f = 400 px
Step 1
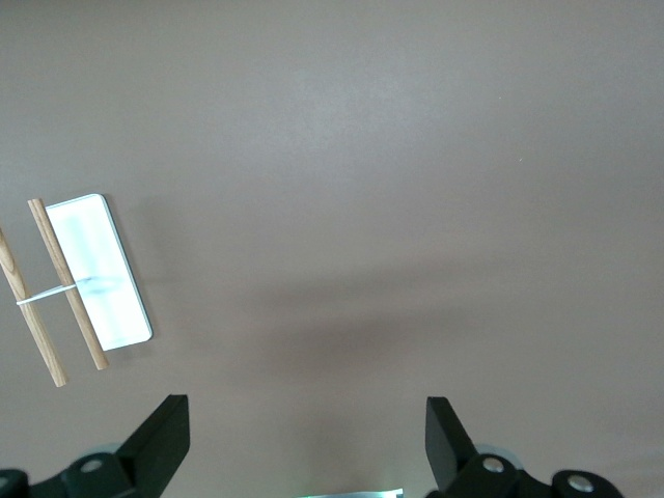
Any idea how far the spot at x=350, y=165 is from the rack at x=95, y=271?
421 millimetres.
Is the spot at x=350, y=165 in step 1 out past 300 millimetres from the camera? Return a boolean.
True
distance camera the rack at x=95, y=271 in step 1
616 millimetres.
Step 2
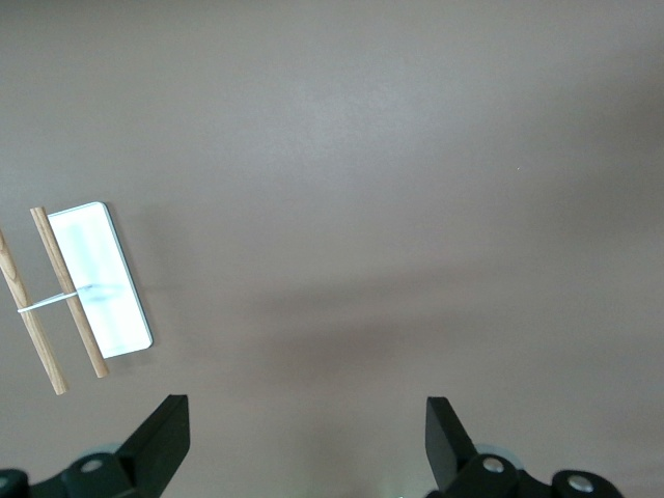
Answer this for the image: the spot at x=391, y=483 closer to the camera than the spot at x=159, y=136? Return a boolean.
False
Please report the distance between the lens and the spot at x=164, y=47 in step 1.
548 millimetres.
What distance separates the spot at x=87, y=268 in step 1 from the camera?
616 millimetres.
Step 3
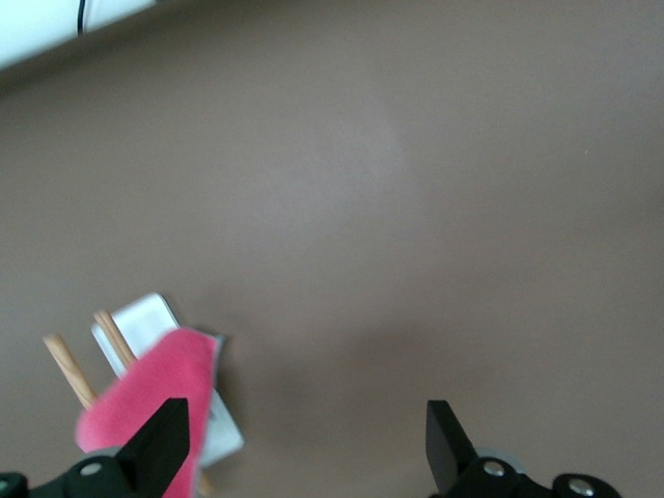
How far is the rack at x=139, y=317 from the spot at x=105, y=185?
184 millimetres.
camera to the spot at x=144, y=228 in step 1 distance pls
604 millimetres.
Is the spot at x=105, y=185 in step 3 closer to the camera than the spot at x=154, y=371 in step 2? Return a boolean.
True
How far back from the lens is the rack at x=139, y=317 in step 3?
540 millimetres.
